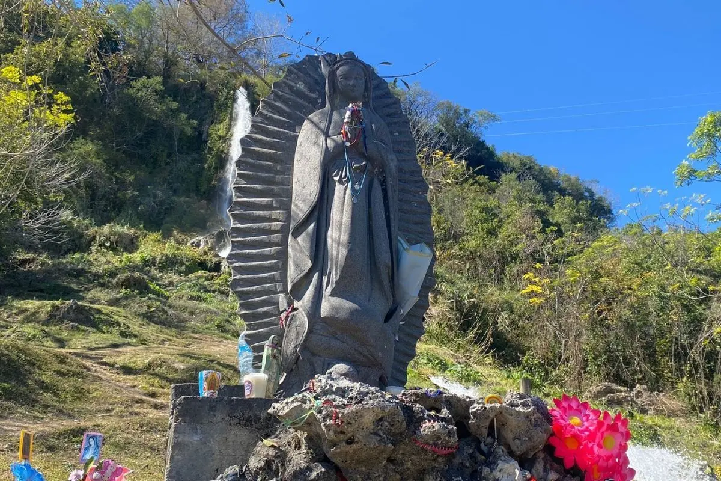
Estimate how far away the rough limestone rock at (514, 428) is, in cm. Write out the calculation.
Edge pixels: (468, 423), (551, 423)
Actual size ≈ 31.0 cm
Apparent size = 551 - 468 = 83 px
Focal length ≈ 660 px
Distance from the camera = focal length * actual size / apparent size = 660 * 31.0 / 83 = 246.5 cm
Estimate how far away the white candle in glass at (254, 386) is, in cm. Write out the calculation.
Edge pixels: (255, 372), (255, 398)
Actual size ≈ 13.4 cm
Apparent size = 398 - 372 = 26 px
Distance from the camera = focal length * actual size / apparent size = 660 * 13.4 / 26 = 340.2 cm
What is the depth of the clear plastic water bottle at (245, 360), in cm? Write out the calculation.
Edge pixels: (243, 331), (243, 380)
Actual size ≈ 28.8 cm
Apparent size = 380 - 331 = 49 px
Distance from the camera = focal length * actual size / apparent size = 660 * 28.8 / 49 = 387.9 cm
